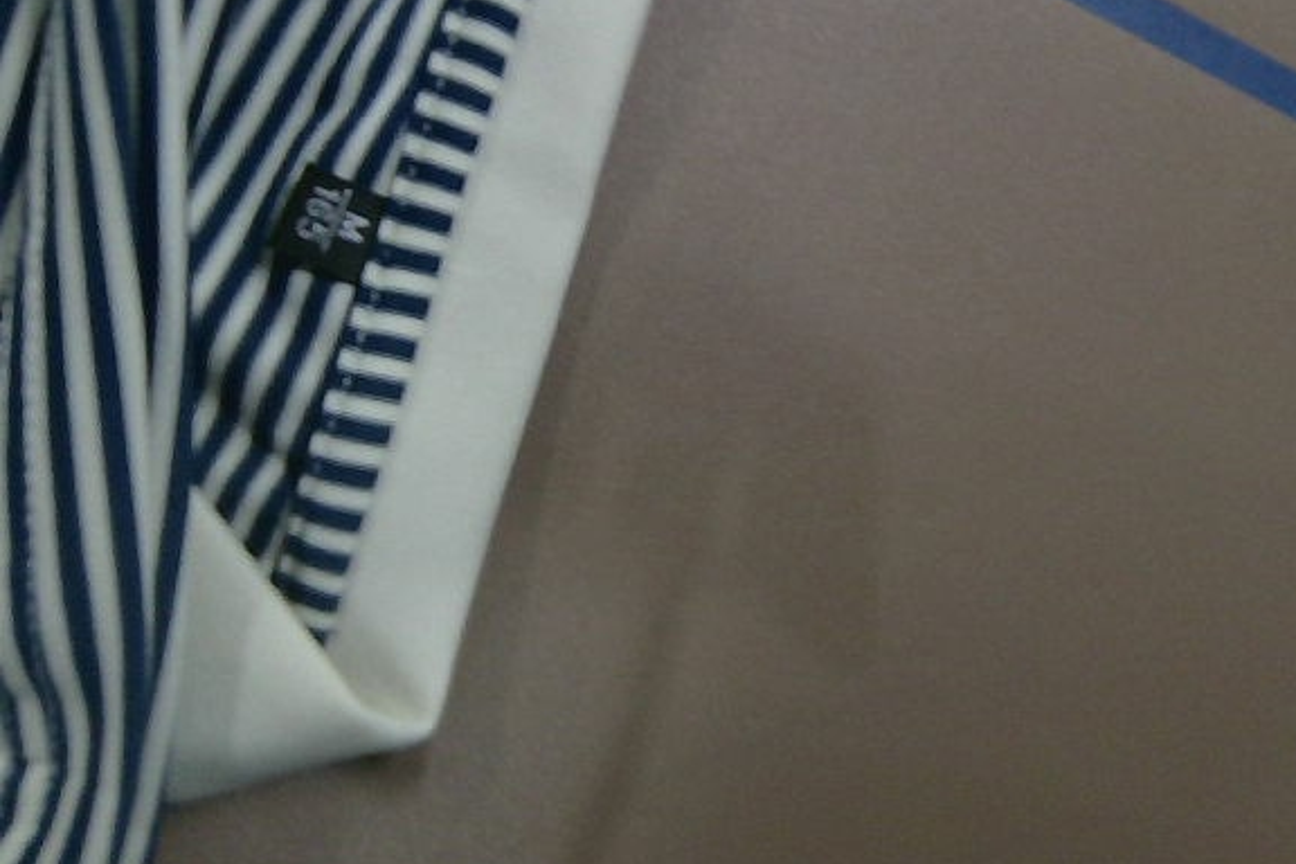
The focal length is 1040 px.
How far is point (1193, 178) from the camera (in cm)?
22.0
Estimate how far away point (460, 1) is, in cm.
15.9
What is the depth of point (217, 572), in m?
0.147
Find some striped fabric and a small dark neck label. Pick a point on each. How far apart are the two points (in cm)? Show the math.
Striped fabric: pixel (208, 41), depth ≈ 14.9 cm
Small dark neck label: pixel (327, 226), depth ≈ 15.5 cm
Difference across the image ≈ 2.9 cm
Depth difference = 15.5 - 14.9 = 0.6 cm
Total distance = √(difference across the image² + depth difference²) = √(2.9² + 0.6²) = 3.0 cm
